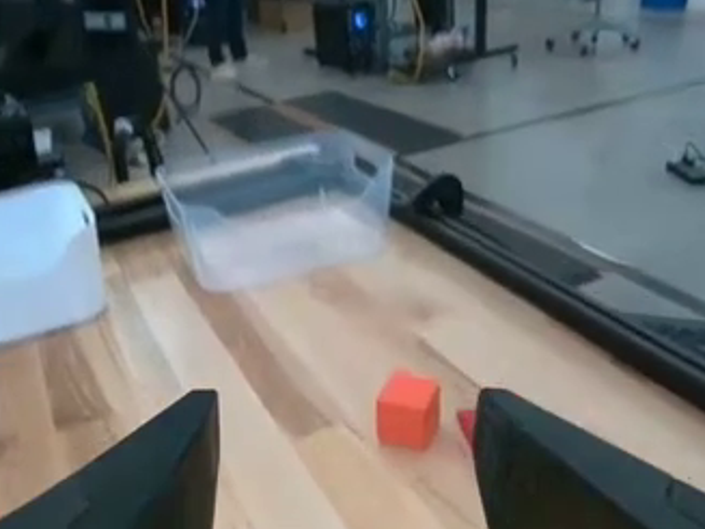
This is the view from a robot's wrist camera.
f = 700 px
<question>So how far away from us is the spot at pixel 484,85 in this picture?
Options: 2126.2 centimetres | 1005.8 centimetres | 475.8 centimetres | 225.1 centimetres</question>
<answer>475.8 centimetres</answer>
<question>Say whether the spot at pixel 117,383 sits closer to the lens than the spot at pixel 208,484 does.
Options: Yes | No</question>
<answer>No</answer>
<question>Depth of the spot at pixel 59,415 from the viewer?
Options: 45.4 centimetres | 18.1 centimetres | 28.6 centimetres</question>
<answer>45.4 centimetres</answer>
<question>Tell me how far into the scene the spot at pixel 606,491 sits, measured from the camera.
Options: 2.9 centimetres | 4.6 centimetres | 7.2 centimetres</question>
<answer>7.2 centimetres</answer>
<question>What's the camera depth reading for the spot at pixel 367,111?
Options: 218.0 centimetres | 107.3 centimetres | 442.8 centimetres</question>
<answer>442.8 centimetres</answer>
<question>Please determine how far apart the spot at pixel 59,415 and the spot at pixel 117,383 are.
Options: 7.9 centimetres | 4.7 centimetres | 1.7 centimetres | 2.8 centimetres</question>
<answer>4.7 centimetres</answer>
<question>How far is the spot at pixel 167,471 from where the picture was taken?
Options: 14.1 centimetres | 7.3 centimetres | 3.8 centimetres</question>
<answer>7.3 centimetres</answer>
